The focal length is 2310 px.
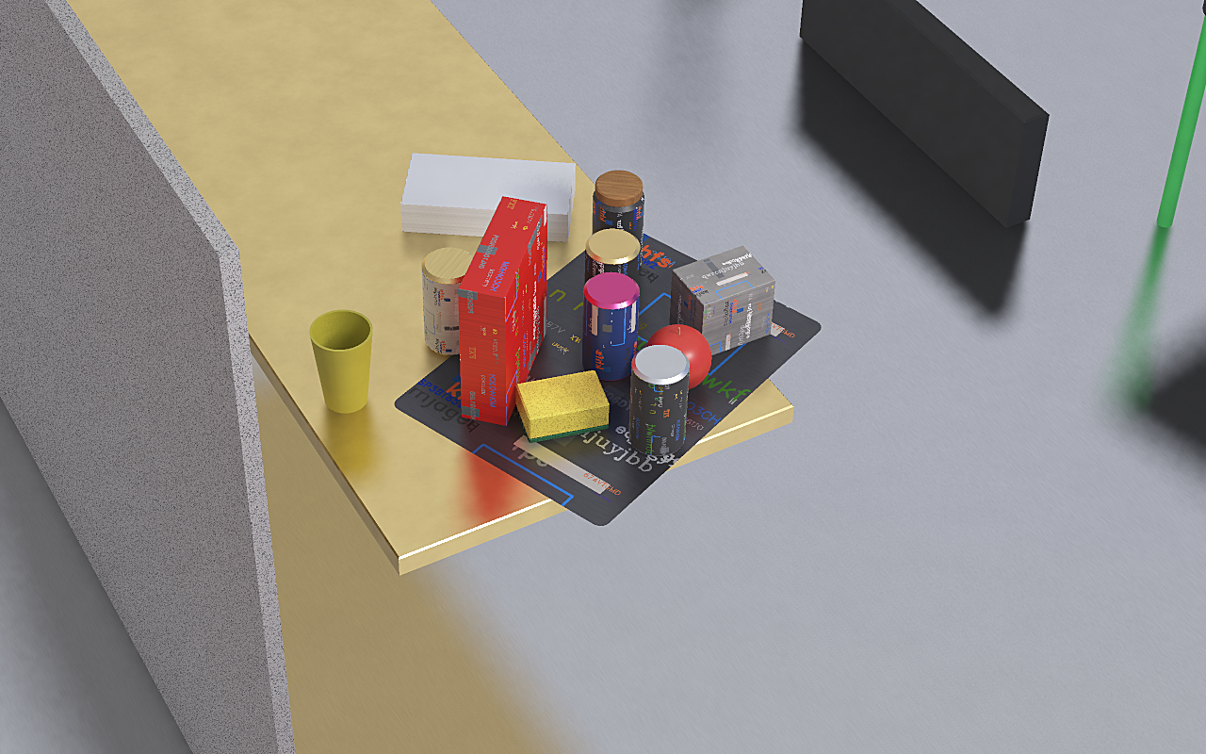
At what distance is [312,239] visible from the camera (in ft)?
9.713

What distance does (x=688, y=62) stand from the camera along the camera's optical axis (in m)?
4.379

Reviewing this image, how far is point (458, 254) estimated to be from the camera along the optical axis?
2754mm

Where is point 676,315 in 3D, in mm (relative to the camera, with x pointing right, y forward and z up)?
(89, 2829, 75)

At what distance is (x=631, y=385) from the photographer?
263.7 centimetres

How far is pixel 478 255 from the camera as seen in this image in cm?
263.2

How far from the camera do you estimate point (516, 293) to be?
2.635m

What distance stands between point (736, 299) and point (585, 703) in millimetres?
745

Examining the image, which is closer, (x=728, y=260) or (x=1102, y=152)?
(x=728, y=260)

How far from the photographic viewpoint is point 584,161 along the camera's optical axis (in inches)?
163.29

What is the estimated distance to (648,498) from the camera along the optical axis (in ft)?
11.593

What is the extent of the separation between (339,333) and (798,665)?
0.947 m

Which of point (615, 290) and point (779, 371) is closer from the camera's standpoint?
point (615, 290)

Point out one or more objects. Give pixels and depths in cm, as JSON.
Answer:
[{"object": "cup", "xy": [343, 358], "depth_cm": 265.5}]

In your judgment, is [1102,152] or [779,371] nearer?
[779,371]

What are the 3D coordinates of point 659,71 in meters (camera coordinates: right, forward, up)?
(0.106, 4.357, 0.576)

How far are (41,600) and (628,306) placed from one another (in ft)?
3.752

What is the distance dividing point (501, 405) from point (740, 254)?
1.181 ft
